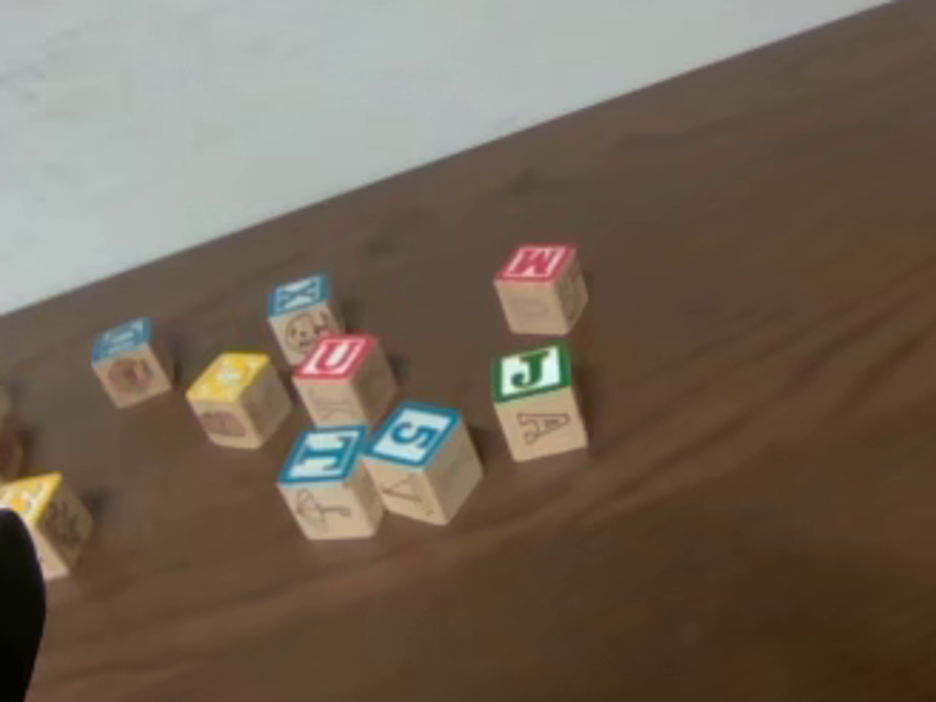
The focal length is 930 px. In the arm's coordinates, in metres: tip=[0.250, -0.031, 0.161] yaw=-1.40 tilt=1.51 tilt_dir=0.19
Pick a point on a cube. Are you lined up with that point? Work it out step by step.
Cube: at (532, 375)
Going straight down, the gripper lands: below the picture
Gap right in the picture ≈ -0.026 m
Gap up in the picture ≈ 0.223 m
Picture right, in the arm's axes = (cos(yaw), sin(yaw)) = (cos(-1.40), sin(-1.40)) = (0.170, -0.985)
Picture up, in the arm's axes = (-sin(yaw), cos(yaw)) = (0.985, 0.170)
Move = gap right × picture right + gap up × picture up = -0.026 × (0.170, -0.985) + 0.223 × (0.985, 0.170) = (0.215, 0.064) m
New position = tip + move = (0.250, -0.031) + (0.215, 0.064) = (0.465, 0.033) m
Distance to move = √(0.215² + 0.064²) = 0.224 m
Lined up (within 0.02 m)? 0.224 ≥ 0.02, so no
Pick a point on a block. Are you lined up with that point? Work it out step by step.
Block: at (326, 486)
Going straight down, the gripper lands: below the picture
Gap right in the picture ≈ -0.105 m
Gap up in the picture ≈ 0.188 m
Picture right, in the arm's axes = (cos(yaw), sin(yaw)) = (cos(-1.40), sin(-1.40)) = (0.170, -0.985)
Picture up, in the arm's axes = (-sin(yaw), cos(yaw)) = (0.985, 0.170)
Move = gap right × picture right + gap up × picture up = -0.105 × (0.170, -0.985) + 0.188 × (0.985, 0.170) = (0.167, 0.135) m
New position = tip + move = (0.250, -0.031) + (0.167, 0.135) = (0.417, 0.104) m
Distance to move = √(0.167² + 0.135²) = 0.215 m
Lined up (within 0.02 m)? 0.215 ≥ 0.02, so no
